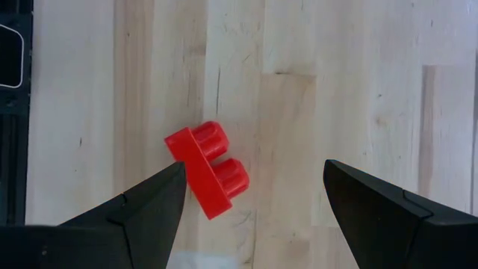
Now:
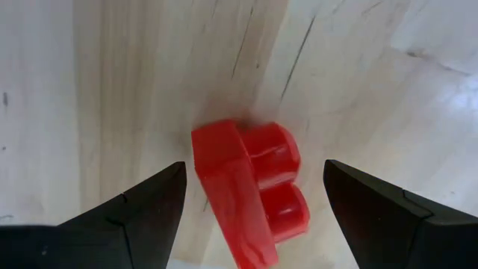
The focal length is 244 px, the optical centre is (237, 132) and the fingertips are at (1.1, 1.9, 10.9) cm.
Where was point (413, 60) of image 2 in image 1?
[280, 75]
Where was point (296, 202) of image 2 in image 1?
[236, 168]
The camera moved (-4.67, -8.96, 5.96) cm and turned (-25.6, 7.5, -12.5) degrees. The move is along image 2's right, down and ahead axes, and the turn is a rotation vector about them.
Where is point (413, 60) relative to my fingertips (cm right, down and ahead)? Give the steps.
In image 1: (280, 75)
Lens distortion: small
With the camera's turn undone = (280, 75) rotated by (25.6, -7.5, 12.5) degrees = (281, -49)
Disparity in x = 281 - 413 = -132 px
Pixels from centre = 281 - 237 = 44 px
Depth = (focal length * move right - pixels from centre * move ahead) / disparity = (244 * (-4.67) - 44 * 5.96) / (-132) = (-1139.48 - 262.24) / (-132) = -1401.72 / (-132) = 10.6 cm
Right of the camera = (x - centre x) * depth / focal length = (413 - 237) * 10.6 / 244 = 7.6 cm
Down from the camera = (y - centre y) * depth / focal length = (60 - 132) * 10.6 / 244 = -3.1 cm
Offset = (right, down, depth) - fingertips = (7.6, -3.1, 10.6) - (1.1, 1.9, 10.9) = (6.5, -5.0, -0.3) cm
Between the fingers? no
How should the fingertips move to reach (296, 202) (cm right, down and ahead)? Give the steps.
In image 1: (236, 168)
Lens distortion: small
With the camera's turn undone = (236, 168) rotated by (25.6, -7.5, 12.5) degrees = (207, 52)
Disparity in y = 52 - 202 = -150 px
Pixels from centre = 52 - 132 = -80 px
Depth = (focal length * move down - pixels from centre * move ahead) / disparity = (244 * (-8.96) - (-80) * 5.96) / (-150) = (-2186.24 - (-476.8)) / (-150) = -1709.44 / (-150) = 11.4 cm
Right of the camera = (x - centre x) * depth / focal length = (296 - 237) * 11.4 / 244 = 2.8 cm
Down from the camera = (y - centre y) * depth / focal length = (202 - 132) * 11.4 / 244 = 3.3 cm
Offset = (right, down, depth) - fingertips = (2.8, 3.3, 11.4) - (1.1, 1.9, 10.9) = (1.7, 1.4, 0.5) cm
Between the fingers? maybe
